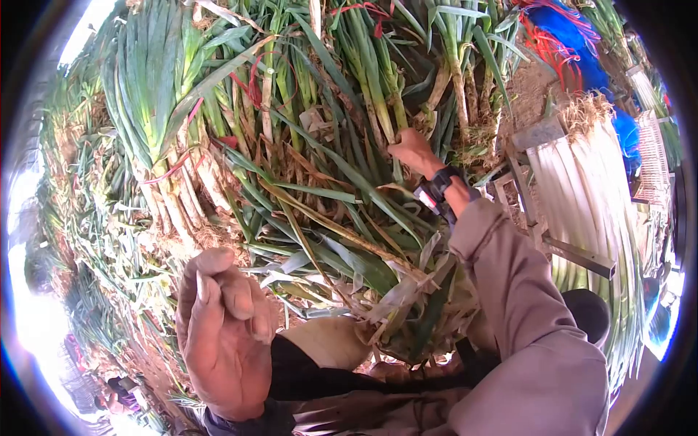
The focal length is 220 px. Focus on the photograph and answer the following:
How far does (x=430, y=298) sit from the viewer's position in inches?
17.12

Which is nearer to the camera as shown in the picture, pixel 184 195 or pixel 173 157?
pixel 173 157

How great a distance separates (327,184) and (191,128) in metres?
0.43

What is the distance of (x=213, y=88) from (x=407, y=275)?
28.25 inches

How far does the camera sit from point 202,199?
55.7cm

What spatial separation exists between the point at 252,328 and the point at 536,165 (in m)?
0.58

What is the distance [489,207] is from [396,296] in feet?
0.83

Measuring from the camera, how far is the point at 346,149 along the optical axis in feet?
1.95

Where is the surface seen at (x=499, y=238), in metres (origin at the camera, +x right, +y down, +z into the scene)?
(0.222, 0.031, 0.273)

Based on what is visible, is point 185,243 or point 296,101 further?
point 296,101

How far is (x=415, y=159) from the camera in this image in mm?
417

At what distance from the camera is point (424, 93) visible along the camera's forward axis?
0.58 m

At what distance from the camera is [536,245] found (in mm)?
397

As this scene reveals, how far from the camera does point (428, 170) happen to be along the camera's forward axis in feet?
1.30

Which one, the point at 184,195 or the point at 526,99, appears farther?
the point at 526,99

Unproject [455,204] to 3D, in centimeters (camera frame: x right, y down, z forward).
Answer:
(18.6, -2.2, 35.7)

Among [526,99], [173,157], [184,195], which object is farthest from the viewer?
[526,99]

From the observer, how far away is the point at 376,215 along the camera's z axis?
1.786 feet

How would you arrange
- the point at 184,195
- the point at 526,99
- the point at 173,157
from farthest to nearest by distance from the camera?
the point at 526,99 → the point at 184,195 → the point at 173,157

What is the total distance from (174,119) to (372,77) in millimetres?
541

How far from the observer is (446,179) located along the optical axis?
0.37 meters

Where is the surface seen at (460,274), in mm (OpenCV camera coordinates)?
(248, 127, 442)

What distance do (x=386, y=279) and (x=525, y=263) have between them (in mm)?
277
